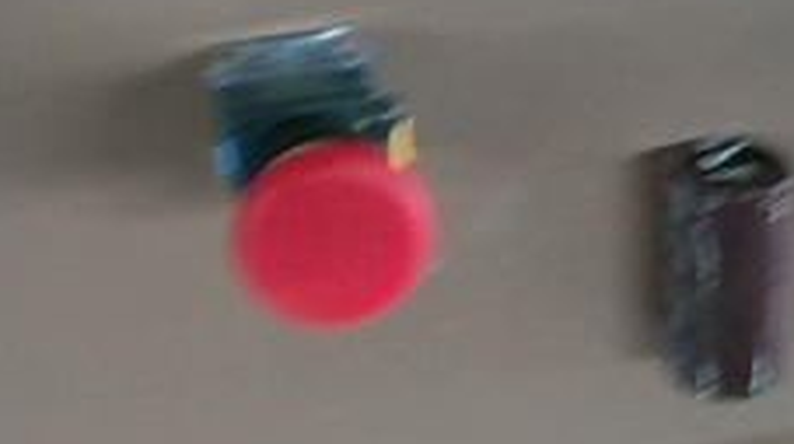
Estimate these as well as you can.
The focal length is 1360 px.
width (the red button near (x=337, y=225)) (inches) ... 1.5
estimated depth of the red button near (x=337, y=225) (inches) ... 10.1
